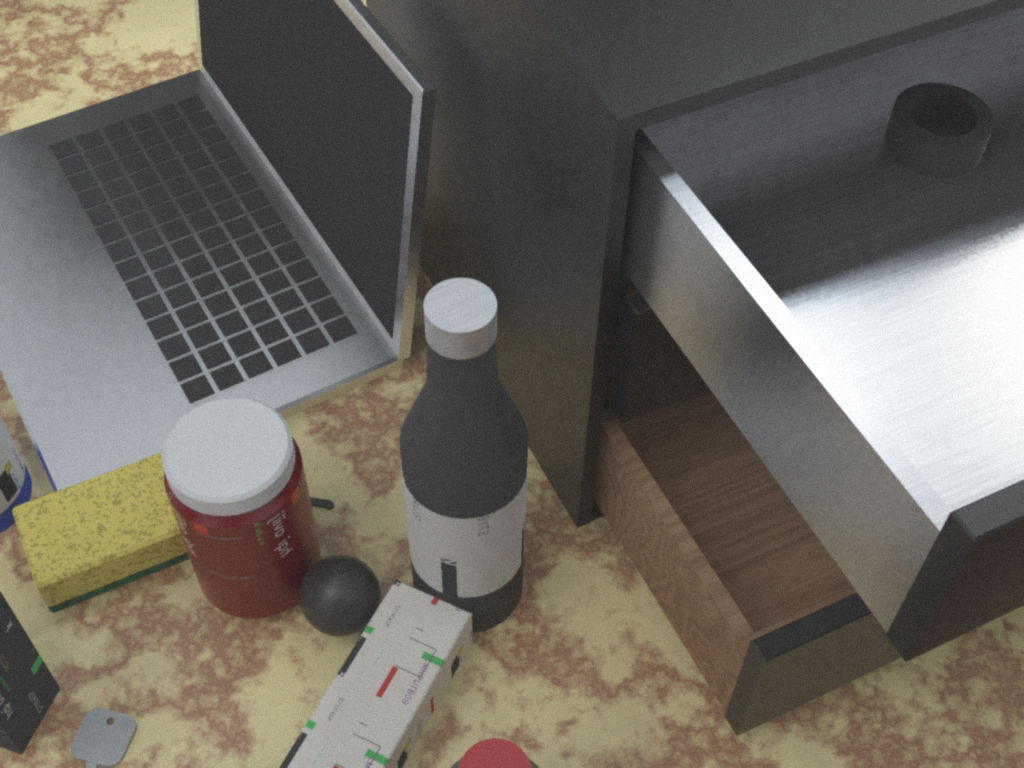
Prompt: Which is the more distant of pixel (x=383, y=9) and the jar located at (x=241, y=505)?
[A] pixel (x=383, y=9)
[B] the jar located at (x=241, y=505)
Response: A

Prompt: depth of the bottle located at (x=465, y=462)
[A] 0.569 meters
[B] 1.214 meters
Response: A

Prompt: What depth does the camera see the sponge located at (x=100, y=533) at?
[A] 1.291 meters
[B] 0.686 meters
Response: B

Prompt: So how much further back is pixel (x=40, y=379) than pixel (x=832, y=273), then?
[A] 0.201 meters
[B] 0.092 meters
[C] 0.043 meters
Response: A

